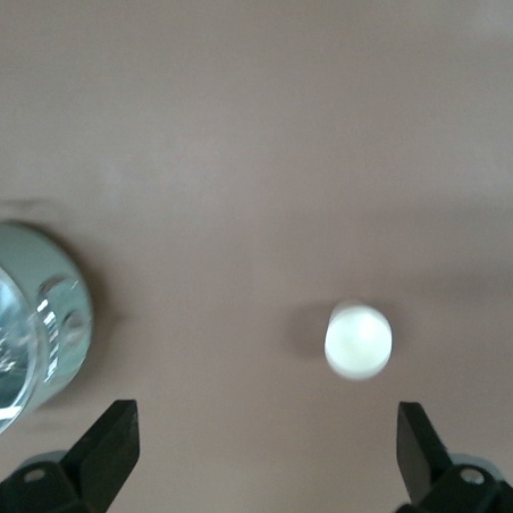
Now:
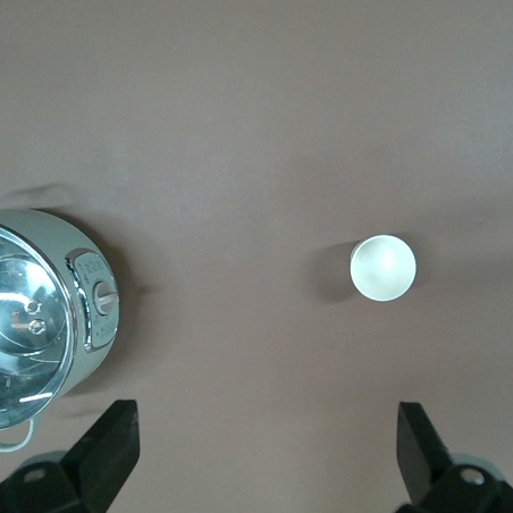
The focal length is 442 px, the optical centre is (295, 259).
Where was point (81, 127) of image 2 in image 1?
[77, 147]
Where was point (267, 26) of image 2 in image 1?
[279, 73]
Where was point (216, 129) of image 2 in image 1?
[213, 169]
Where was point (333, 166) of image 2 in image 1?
[326, 223]
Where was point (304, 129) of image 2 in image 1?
[302, 183]
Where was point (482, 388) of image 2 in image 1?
hidden
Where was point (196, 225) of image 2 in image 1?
[180, 261]
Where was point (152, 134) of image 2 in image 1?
[148, 164]
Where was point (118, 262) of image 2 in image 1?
[97, 286]
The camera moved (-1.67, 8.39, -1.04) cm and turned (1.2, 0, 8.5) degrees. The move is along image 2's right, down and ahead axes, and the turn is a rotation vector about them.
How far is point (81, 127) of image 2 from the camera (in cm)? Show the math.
In image 1: (77, 147)
Lens distortion: small
Without the rotation = (77, 147) rotated by (-1.2, 0, -8.5) degrees = (65, 190)
Shift in y = 190 - 127 = 63 px
Pixels from centre = 190 - 259 = -69 px
Depth = (focal length * move down - pixels from centre * move ahead) / shift = (442 * 8.39 - (-69) * (-1.04)) / 63 = (3708.38 - 71.76) / 63 = 3636.62 / 63 = 57.7 cm
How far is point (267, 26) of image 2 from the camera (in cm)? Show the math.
In image 1: (279, 73)
Lens distortion: small
Without the rotation = (279, 73) rotated by (-1.2, 0, -8.5) degrees = (253, 88)
Shift in y = 88 - 26 = 62 px
Pixels from centre = 88 - 259 = -171 px
Depth = (focal length * move down - pixels from centre * move ahead) / shift = (442 * 8.39 - (-171) * (-1.04)) / 62 = (3708.38 - 177.84) / 62 = 3530.54 / 62 = 56.9 cm
